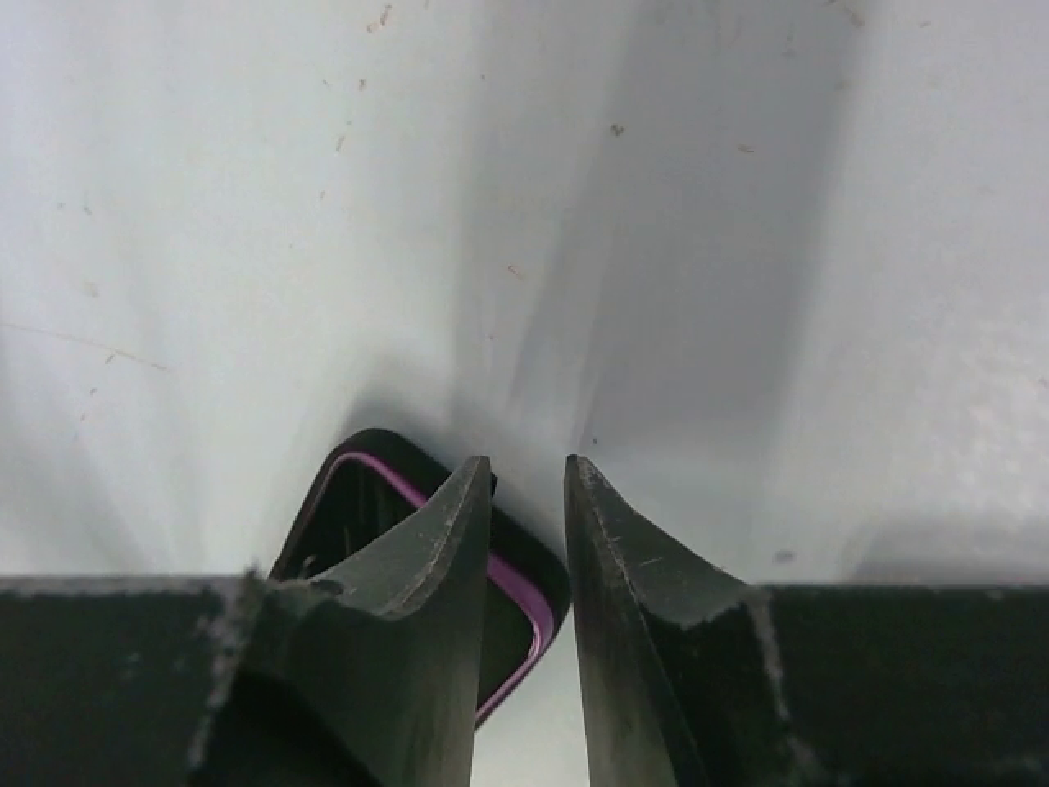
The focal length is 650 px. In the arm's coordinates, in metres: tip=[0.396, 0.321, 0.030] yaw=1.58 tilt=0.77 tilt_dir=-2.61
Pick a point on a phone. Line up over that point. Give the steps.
Phone: pixel (369, 484)
Going straight down, the gripper lands at: (549, 441)
Offset right in the picture ≈ -0.045 m
Offset up in the picture ≈ -0.014 m
Picture right, in the arm's axes = (cos(yaw), sin(yaw)) = (cos(1.58), sin(1.58)) = (-0.009, 1.000)
Picture up, in the arm's axes = (-sin(yaw), cos(yaw)) = (-1.000, -0.009)
Move = offset right × picture right + offset up × picture up = -0.045 × (-0.009, 1.000) + (-0.014) × (-1.000, -0.009) = (0.014, -0.045) m
New position = tip + move = (0.396, 0.321) + (0.014, -0.045) = (0.410, 0.276) m
Length of the move = √(0.014² + (-0.045)²) = 0.047 m
Lined up to begin with (within 0.02 m)? 0.047 ≥ 0.02, so no
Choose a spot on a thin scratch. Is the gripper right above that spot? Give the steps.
Thin scratch: pixel (53, 335)
Going straight down, the gripper lands at: (549, 441)
Offset right in the picture ≈ -0.202 m
Offset up in the picture ≈ 0.015 m
Picture right, in the arm's axes = (cos(yaw), sin(yaw)) = (cos(1.58), sin(1.58)) = (-0.009, 1.000)
Picture up, in the arm's axes = (-sin(yaw), cos(yaw)) = (-1.000, -0.009)
Move = offset right × picture right + offset up × picture up = -0.202 × (-0.009, 1.000) + 0.015 × (-1.000, -0.009) = (-0.013, -0.202) m
New position = tip + move = (0.396, 0.321) + (-0.013, -0.202) = (0.383, 0.119) m
Length of the move = √((-0.013)² + (-0.202)²) = 0.202 m
Lined up (within 0.02 m)? 0.202 ≥ 0.02, so no
